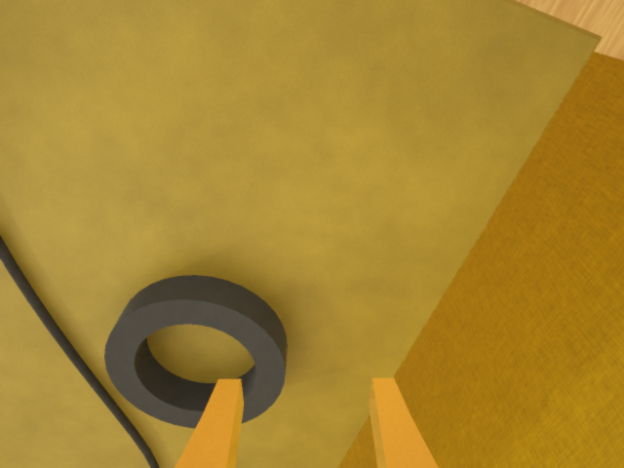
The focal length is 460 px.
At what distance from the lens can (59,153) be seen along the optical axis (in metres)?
0.242

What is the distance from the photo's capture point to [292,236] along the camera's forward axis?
0.874 feet

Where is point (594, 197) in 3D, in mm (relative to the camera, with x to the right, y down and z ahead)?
(303, -39, 494)

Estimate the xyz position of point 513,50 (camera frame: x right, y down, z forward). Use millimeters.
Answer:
(94, -86, 215)

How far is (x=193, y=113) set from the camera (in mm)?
231

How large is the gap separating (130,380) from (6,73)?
18.8 centimetres

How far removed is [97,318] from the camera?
0.979 feet

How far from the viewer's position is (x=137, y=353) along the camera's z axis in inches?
11.43

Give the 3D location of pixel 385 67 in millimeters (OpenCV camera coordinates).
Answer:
(35, -79, 219)

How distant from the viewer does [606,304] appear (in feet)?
1.436

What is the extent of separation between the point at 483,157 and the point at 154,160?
0.569ft

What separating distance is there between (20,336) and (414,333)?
0.262 meters

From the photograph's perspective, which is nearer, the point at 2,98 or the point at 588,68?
the point at 2,98

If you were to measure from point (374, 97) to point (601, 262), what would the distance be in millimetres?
361

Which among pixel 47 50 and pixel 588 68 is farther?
pixel 588 68

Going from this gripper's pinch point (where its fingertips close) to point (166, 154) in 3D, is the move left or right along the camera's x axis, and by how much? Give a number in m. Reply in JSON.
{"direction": "left", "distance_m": 0.075}

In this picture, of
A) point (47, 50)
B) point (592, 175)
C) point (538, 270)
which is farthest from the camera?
point (538, 270)

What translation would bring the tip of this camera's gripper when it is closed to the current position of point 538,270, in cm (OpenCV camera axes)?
(27.1, -0.1, 41.5)

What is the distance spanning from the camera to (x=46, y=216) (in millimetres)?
261

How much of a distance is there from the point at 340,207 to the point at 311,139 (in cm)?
4.2

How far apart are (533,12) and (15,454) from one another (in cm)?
46.8

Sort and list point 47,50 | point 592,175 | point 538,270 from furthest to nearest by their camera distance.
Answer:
point 538,270
point 592,175
point 47,50

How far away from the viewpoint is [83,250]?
0.272 m

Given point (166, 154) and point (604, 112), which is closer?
point (166, 154)

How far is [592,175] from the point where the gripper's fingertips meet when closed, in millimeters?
499

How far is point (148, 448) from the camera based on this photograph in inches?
14.20
